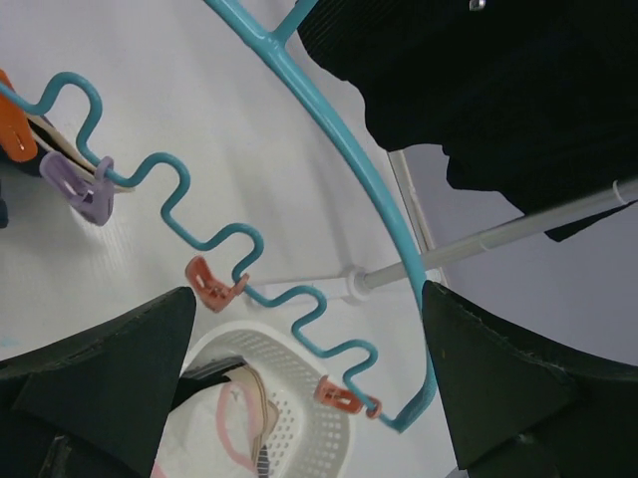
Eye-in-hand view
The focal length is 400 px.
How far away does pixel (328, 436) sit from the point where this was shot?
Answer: I'd say 50.3 centimeters.
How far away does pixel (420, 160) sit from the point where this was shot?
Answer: I'd say 76.0 centimeters.
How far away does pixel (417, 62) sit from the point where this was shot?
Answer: I'd say 35.2 centimeters.
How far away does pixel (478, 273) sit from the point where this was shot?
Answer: I'd say 71.6 centimeters.
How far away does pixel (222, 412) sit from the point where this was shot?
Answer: I'd say 38.6 centimeters.
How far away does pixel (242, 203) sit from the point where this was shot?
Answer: I'd say 56.5 centimeters.
